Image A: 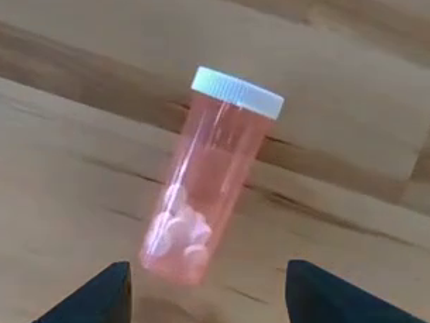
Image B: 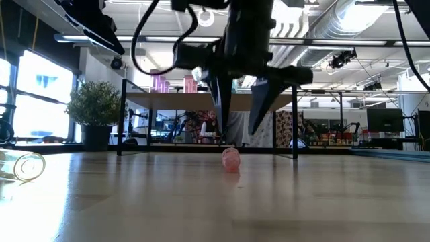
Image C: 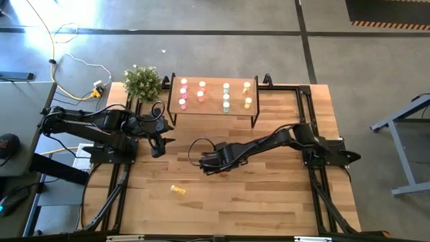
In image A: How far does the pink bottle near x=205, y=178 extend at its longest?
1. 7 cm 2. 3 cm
1.
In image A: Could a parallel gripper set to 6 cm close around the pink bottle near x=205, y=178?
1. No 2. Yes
2.
